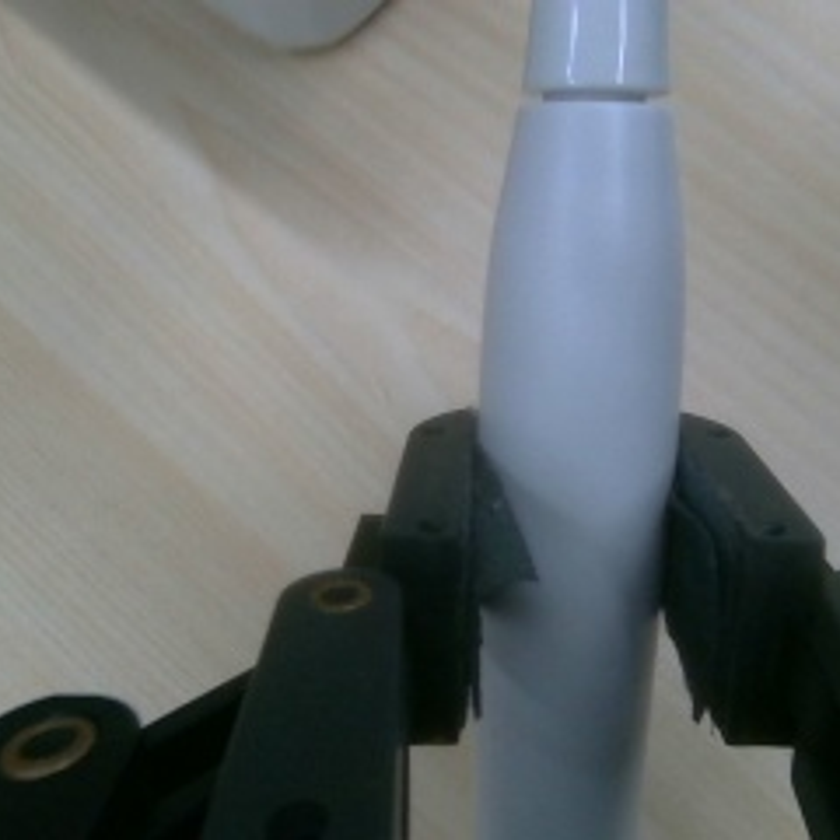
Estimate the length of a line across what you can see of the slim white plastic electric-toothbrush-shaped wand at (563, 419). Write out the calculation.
Physical span ~ 2.3 cm
Edge pixels: (481, 419), (677, 419)
Apparent span = 677 - 481 = 196 px
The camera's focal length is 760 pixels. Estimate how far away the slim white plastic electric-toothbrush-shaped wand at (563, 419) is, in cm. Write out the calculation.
Depth = focal length * physical span / apparent span = 760 * 2.3 / 196 = 8.9 cm
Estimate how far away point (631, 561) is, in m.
0.089
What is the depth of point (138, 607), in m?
0.184
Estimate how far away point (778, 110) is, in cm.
20.3
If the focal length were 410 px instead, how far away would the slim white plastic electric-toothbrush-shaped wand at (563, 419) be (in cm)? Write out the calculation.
Depth = focal length * physical span / apparent span = 410 * 2.3 / 196 = 4.8 cm
